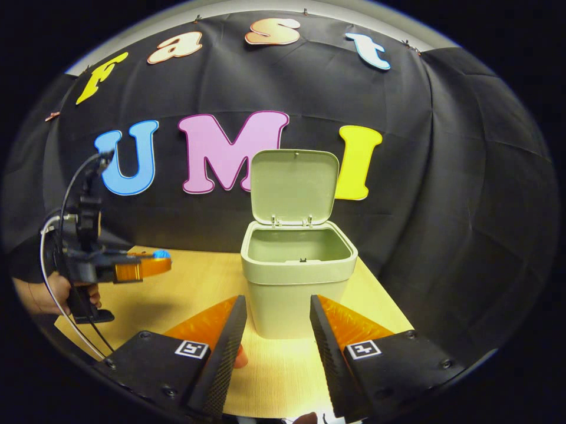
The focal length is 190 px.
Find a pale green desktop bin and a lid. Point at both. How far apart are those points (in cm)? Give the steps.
Pale green desktop bin: at (298, 249), depth ≈ 50.9 cm
Lid: at (292, 174), depth ≈ 40.0 cm
Difference in the image plane ≈ 20.6 cm
Depth difference = 50.9 - 40.0 = 10.9 cm
Straight-line distance = √(difference in the image plane² + depth difference²) = √(20.6² + 10.9²) = 23.3 cm
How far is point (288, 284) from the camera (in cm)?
27.6
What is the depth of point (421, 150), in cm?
54.3
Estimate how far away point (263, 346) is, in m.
0.349
